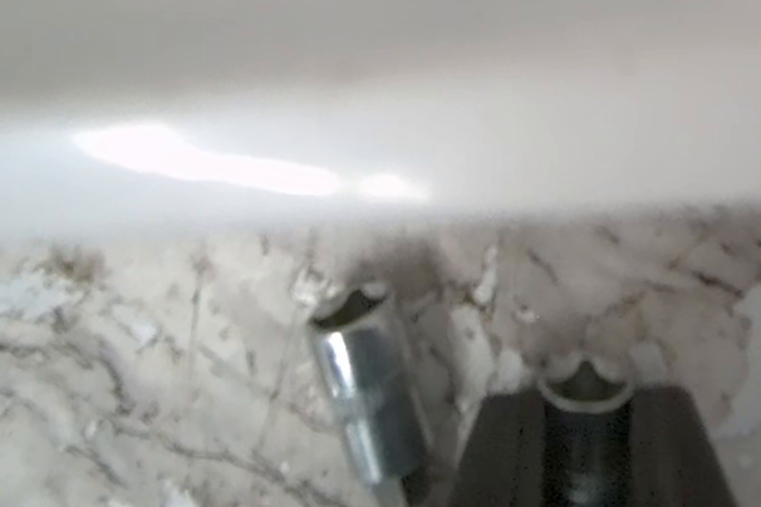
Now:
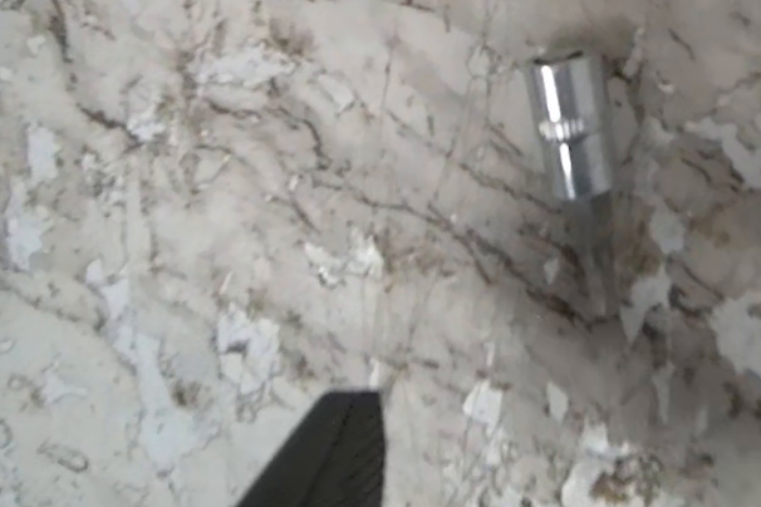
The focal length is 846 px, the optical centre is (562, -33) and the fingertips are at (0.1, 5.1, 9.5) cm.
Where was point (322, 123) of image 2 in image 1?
[120, 360]
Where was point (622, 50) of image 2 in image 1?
[472, 274]
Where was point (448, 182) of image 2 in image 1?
[276, 427]
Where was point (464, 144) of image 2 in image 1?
[291, 384]
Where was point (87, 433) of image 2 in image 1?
out of view
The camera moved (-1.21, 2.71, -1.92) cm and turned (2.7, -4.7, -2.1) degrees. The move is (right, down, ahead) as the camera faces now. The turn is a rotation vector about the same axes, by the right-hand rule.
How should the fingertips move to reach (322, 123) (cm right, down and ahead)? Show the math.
In image 1: (120, 360)
Lens distortion: small
Without the rotation = (120, 360) rotated by (-2.7, 4.7, 2.1) degrees = (182, 378)
Shift in y = 378 - 123 = 255 px
Pixels from centre = 378 - (-33) = 411 px
Depth = (focal length * move down - pixels from centre * move ahead) / shift = (846 * 2.71 - 411 * (-1.92)) / 255 = (2292.66 - (-789.12)) / 255 = 3081.78 / 255 = 12.1 cm
Right of the camera = (x - centre x) * depth / focal length = (322 - 562) * 12.1 / 846 = -3.4 cm
Down from the camera = (y - centre y) * depth / focal length = (123 - (-33)) * 12.1 / 846 = 2.2 cm
Offset = (right, down, depth) - fingertips = (-3.4, 2.2, 12.1) - (0.1, 5.1, 9.5) = (-3.5, -2.9, 2.6) cm
Is that point where the fingertips would close? no
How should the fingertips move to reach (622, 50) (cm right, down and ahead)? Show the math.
In image 1: (472, 274)
Lens distortion: small
Without the rotation = (472, 274) rotated by (-2.7, 4.7, 2.1) degrees = (529, 316)
Shift in y = 316 - 50 = 266 px
Pixels from centre = 316 - (-33) = 349 px
Depth = (focal length * move down - pixels from centre * move ahead) / shift = (846 * 2.71 - 349 * (-1.92)) / 266 = (2292.66 - (-670.08)) / 266 = 2962.74 / 266 = 11.1 cm
Right of the camera = (x - centre x) * depth / focal length = (622 - 562) * 11.1 / 846 = 0.8 cm
Down from the camera = (y - centre y) * depth / focal length = (50 - (-33)) * 11.1 / 846 = 1.1 cm
Offset = (right, down, depth) - fingertips = (0.8, 1.1, 11.1) - (0.1, 5.1, 9.5) = (0.7, -4.0, 1.6) cm
Is that point where the fingertips would close? no
